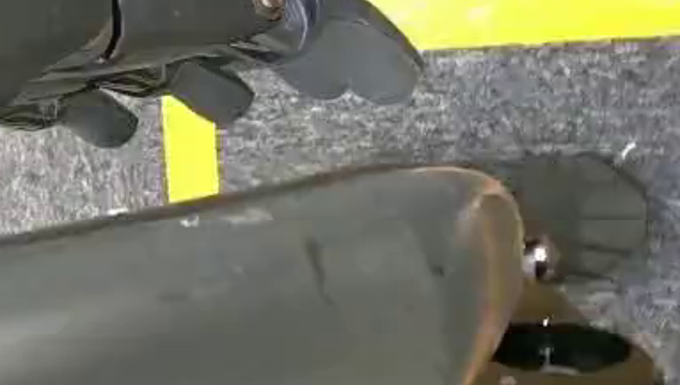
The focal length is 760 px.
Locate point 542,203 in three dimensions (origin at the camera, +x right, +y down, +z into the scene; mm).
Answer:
(147, 10, 596)

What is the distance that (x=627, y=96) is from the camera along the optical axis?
1.885ft

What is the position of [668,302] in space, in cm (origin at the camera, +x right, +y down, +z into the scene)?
(23.4, 8.2, 58.2)

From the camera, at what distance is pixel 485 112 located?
2.002 ft

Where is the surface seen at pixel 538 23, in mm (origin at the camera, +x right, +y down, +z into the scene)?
(139, -119, 590)

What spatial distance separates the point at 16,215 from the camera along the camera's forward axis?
0.805 m

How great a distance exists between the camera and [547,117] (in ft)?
1.952

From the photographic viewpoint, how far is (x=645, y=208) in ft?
1.888

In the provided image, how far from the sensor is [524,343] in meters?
0.271

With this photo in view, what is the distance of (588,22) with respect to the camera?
578 mm

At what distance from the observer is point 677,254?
1.889ft

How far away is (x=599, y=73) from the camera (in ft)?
1.902

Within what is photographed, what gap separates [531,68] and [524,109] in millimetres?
29
